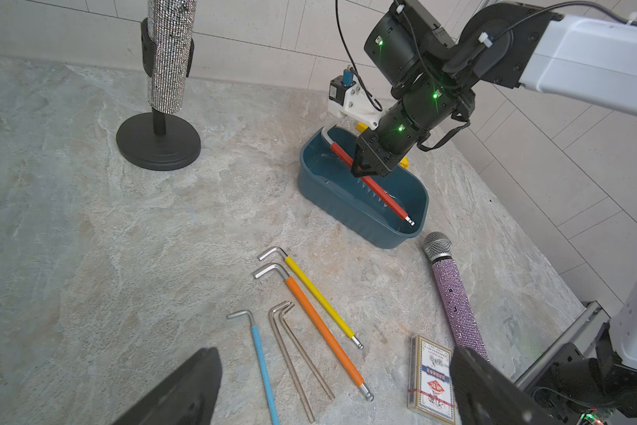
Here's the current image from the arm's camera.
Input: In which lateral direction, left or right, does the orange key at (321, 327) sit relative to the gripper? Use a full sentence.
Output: In this image, the orange key at (321, 327) sits on the gripper's left.
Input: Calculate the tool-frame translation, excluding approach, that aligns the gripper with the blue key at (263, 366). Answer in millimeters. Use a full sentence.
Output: In the gripper's frame, pointing the fingers straight at the blue key at (263, 366) calls for a shift of 83 millimeters left and 188 millimeters down.
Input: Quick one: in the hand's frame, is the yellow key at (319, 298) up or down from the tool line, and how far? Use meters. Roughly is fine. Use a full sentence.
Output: The TCP, moving up or down in the gripper's frame to center on the yellow key at (319, 298), needs to go 0.17 meters down.
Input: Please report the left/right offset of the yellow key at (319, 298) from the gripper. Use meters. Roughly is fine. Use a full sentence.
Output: With respect to the gripper tips, the lateral displacement of the yellow key at (319, 298) is 0.03 meters left.
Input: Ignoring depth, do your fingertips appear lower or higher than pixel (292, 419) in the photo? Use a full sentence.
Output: The fingertips are higher in the photo.
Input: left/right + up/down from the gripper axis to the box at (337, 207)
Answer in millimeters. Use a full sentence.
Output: The in-plane displacement from the gripper axis to the box at (337, 207) amounts to 2 millimeters left and 104 millimeters down.
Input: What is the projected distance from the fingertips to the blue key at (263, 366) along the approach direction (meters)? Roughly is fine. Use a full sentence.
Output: The approach-axis offset between the TCP and the blue key at (263, 366) is 0.12 meters.
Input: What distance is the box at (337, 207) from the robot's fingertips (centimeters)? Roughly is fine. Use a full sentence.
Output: The box at (337, 207) lies roughly 33 centimeters from the fingertips.
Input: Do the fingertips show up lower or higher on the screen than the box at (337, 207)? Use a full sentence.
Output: The fingertips are lower in the picture.
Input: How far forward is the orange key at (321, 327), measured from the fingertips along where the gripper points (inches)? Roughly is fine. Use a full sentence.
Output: In the pointing direction, the distance still to close between the jaws and the orange key at (321, 327) is 6 inches.
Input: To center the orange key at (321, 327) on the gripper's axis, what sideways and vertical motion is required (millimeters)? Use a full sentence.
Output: To line the gripper up with the orange key at (321, 327) in its own frame, it should move 22 millimeters left and 188 millimeters down.
